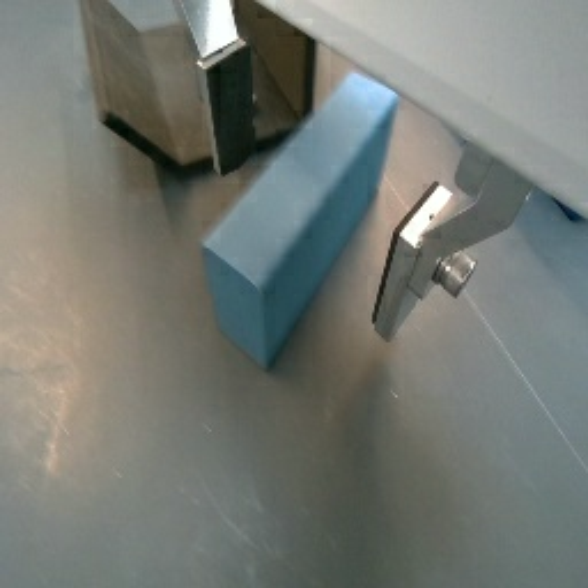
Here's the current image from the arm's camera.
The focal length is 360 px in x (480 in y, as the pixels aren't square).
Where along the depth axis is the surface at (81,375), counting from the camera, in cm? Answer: 13.8
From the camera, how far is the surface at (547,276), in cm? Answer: 16.3
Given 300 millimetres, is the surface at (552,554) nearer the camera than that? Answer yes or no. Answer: yes
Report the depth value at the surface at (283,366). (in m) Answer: 0.141
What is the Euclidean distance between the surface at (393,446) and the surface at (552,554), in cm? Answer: 5.3
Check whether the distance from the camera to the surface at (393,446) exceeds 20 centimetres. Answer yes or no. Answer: no
